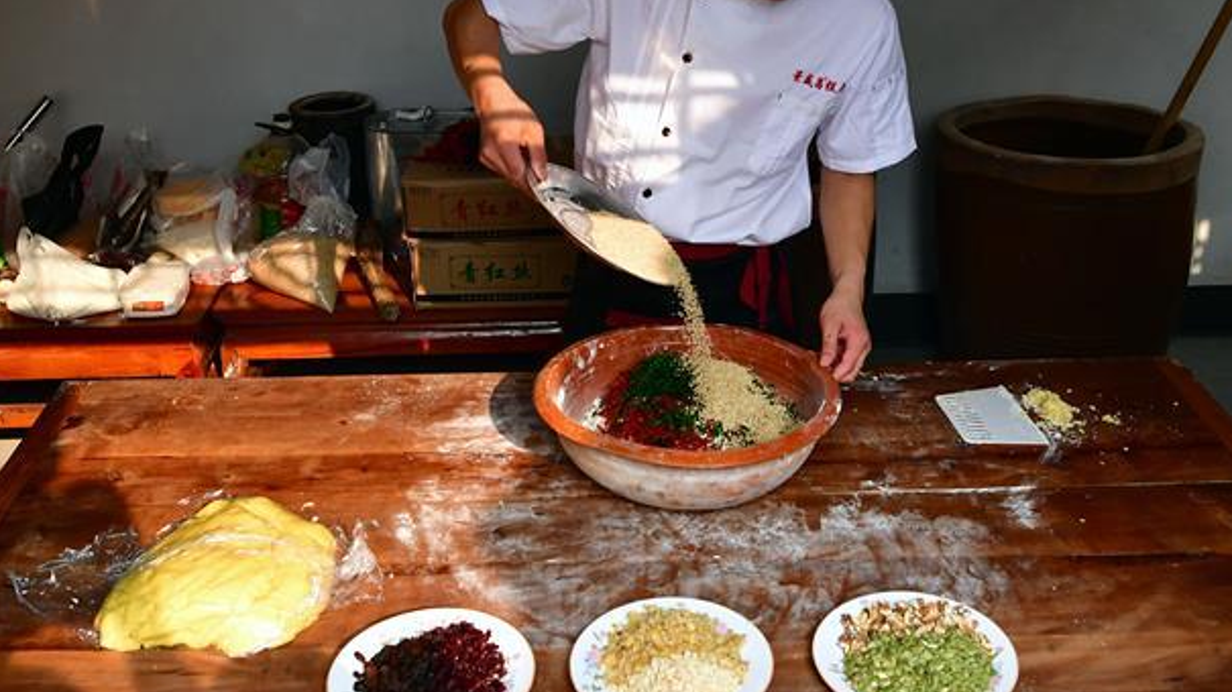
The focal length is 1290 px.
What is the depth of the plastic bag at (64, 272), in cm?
371.7
